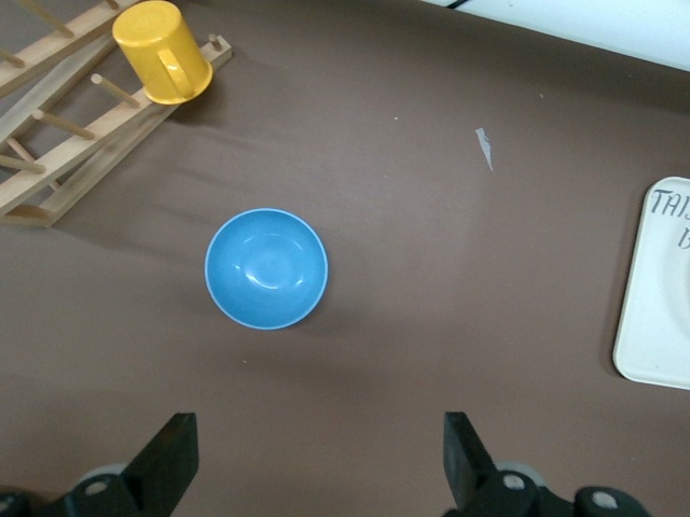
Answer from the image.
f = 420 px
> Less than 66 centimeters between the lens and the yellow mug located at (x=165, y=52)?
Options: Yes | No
Yes
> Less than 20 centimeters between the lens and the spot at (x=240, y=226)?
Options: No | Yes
No
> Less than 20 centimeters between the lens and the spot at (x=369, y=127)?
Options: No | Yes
No
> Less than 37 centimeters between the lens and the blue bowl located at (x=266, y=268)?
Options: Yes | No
No
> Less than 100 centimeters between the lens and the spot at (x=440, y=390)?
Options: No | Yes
Yes
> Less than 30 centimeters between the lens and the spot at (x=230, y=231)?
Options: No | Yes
No
